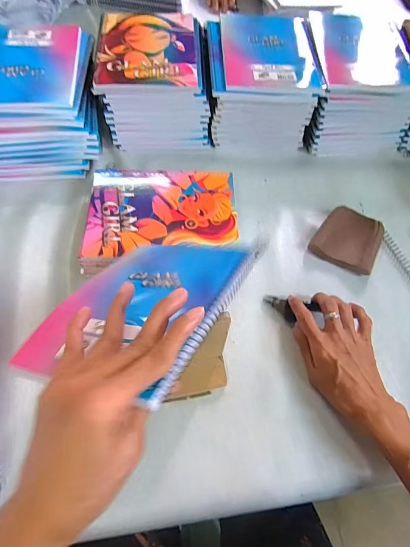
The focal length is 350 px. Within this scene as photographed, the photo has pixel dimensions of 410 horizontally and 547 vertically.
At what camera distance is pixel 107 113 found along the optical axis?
0.529m

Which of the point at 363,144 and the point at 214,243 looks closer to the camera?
the point at 214,243

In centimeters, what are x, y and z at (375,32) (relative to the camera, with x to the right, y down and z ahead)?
(46.6, -65.9, 94.9)

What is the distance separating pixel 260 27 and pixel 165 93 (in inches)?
8.75

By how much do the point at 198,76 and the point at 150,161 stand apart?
0.154 metres

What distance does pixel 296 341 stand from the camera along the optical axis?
43.3 cm

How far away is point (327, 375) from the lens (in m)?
0.380

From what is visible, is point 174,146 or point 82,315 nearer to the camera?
point 82,315

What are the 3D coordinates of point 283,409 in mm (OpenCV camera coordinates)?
(88, 154, 391)

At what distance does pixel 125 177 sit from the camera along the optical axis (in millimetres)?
494

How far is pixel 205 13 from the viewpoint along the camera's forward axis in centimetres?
86.2

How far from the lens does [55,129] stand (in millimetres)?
491

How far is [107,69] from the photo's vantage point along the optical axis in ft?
1.655

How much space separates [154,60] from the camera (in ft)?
1.715

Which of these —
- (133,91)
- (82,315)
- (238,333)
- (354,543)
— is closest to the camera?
(82,315)

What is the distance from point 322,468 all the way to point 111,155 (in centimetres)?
53.0

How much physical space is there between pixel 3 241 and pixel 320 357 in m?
0.443

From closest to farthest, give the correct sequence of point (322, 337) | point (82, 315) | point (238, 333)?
point (82, 315), point (322, 337), point (238, 333)

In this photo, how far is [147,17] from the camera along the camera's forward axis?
58.4 centimetres

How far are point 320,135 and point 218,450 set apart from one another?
1.654 feet

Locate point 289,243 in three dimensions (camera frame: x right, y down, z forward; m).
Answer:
(0.125, -0.044, 0.512)

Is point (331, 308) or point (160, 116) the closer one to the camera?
point (331, 308)

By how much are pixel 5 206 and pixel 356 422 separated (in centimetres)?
54.4
